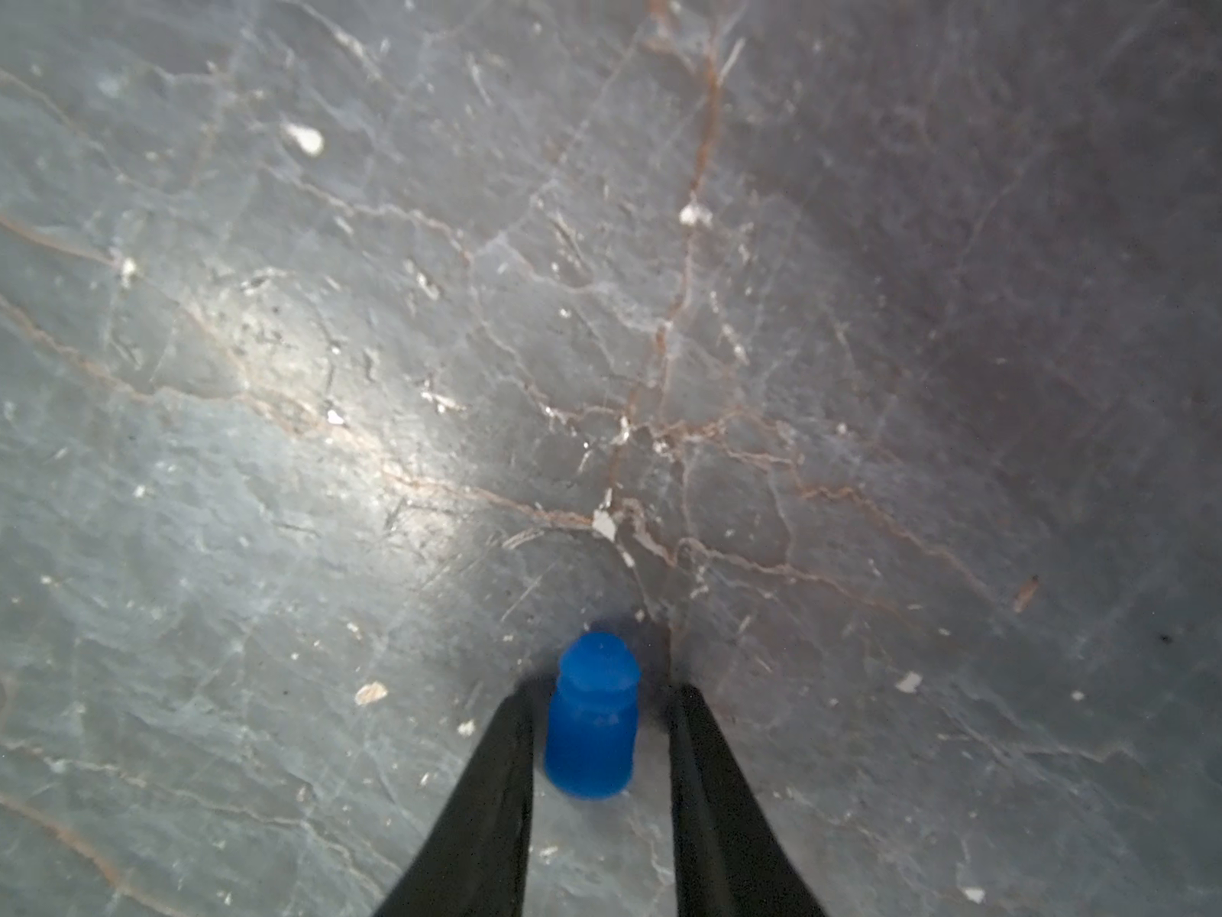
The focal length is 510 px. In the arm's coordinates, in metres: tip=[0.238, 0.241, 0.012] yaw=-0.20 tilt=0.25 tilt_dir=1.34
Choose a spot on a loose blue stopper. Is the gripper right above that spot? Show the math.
Loose blue stopper: pixel (590, 729)
Going straight down, the gripper lands at: (597, 737)
Error right in the picture ≈ -0.001 m
Error up in the picture ≈ 0.006 m
Picture right, in the arm's axes = (cos(yaw), sin(yaw)) = (cos(-0.20), sin(-0.20)) = (0.980, -0.199)
Picture up, in the arm's axes = (-sin(yaw), cos(yaw)) = (0.199, 0.980)
Move = error right × picture right + error up × picture up = -0.001 × (0.980, -0.199) + 0.006 × (0.199, 0.980) = (0.000, 0.006) m
New position = tip + move = (0.238, 0.241) + (0.000, 0.006) = (0.238, 0.247) m
Distance to move = √(0.000² + 0.006²) = 0.006 m
Lined up (within 0.02 m)? 0.006 < 0.02, so yes
